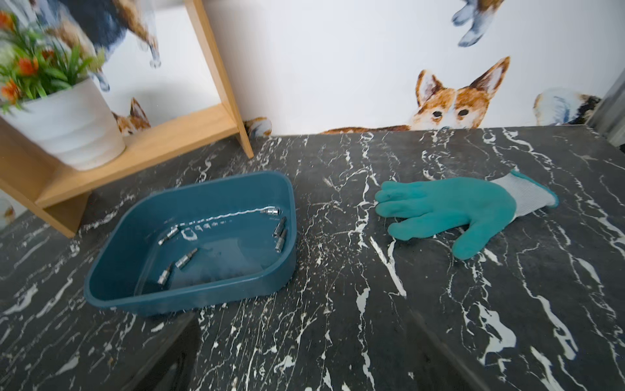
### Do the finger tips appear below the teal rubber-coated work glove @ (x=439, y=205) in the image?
yes

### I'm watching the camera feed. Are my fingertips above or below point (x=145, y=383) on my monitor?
above

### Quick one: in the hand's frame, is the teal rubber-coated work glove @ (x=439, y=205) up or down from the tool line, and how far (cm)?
5.5 centimeters down

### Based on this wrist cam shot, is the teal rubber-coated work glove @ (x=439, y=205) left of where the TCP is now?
no

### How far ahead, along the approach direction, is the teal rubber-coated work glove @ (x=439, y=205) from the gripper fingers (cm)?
20.2 centimeters

